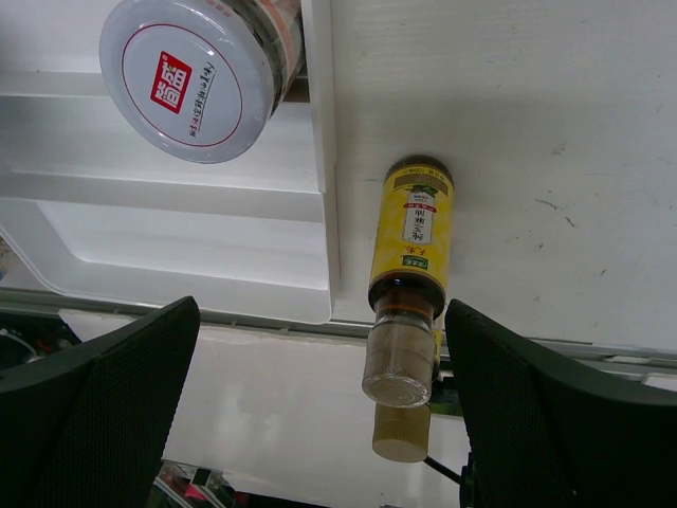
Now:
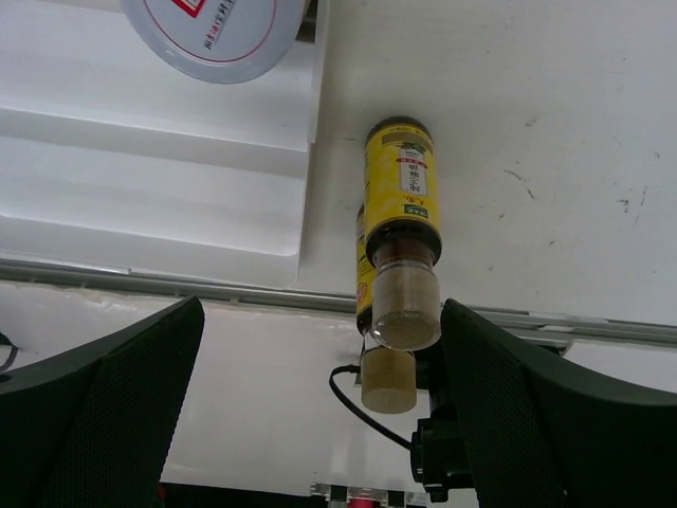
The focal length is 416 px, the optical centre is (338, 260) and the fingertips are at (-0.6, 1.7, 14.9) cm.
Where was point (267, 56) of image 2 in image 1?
[243, 137]
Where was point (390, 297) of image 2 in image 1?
[376, 357]
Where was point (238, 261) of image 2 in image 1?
[279, 296]
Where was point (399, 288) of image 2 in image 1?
[386, 347]
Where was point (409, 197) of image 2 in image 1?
[410, 247]
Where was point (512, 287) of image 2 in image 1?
[565, 317]
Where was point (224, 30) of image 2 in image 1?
[203, 120]
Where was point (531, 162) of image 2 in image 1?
[566, 190]
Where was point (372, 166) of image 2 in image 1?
[384, 211]
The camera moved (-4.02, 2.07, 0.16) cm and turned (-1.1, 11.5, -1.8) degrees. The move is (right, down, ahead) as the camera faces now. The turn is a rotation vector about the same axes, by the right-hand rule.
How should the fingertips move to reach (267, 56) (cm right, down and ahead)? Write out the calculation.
In image 1: (243, 137)
Lens distortion: small
Without the rotation = (243, 137) rotated by (1.1, -11.5, 1.8) degrees = (153, 115)
Shift in x = 153 - 267 = -114 px
Pixels from centre = 153 - 338 = -185 px
Depth = (focal length * move right - pixels from centre * move ahead) / shift = (416 * (-4.02) - (-185) * 0.16) / (-114) = (-1672.32 - (-29.6)) / (-114) = -1642.72 / (-114) = 14.4 cm
Right of the camera = (x - centre x) * depth / focal length = (267 - 338) * 14.4 / 416 = -2.5 cm
Down from the camera = (y - centre y) * depth / focal length = (56 - 260) * 14.4 / 416 = -7.1 cm
From the fingertips = (right, down, depth) - fingertips = (-2.5, -7.1, 14.4) - (-0.6, 1.7, 14.9) = (-1.9, -8.8, -0.5) cm
Between the fingers? no
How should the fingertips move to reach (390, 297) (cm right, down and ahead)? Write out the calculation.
In image 1: (376, 357)
Lens distortion: small
Without the rotation = (376, 357) rotated by (1.1, -11.5, 1.8) degrees = (289, 349)
Shift in x = 289 - 390 = -101 px
Pixels from centre = 289 - 338 = -49 px
Depth = (focal length * move right - pixels from centre * move ahead) / shift = (416 * (-4.02) - (-49) * 0.16) / (-101) = (-1672.32 - (-7.84)) / (-101) = -1664.48 / (-101) = 16.5 cm
Right of the camera = (x - centre x) * depth / focal length = (390 - 338) * 16.5 / 416 = 2.1 cm
Down from the camera = (y - centre y) * depth / focal length = (297 - 260) * 16.5 / 416 = 1.5 cm
From the fingertips = (right, down, depth) - fingertips = (2.1, 1.5, 16.5) - (-0.6, 1.7, 14.9) = (2.7, -0.2, 1.6) cm
Between the fingers? maybe
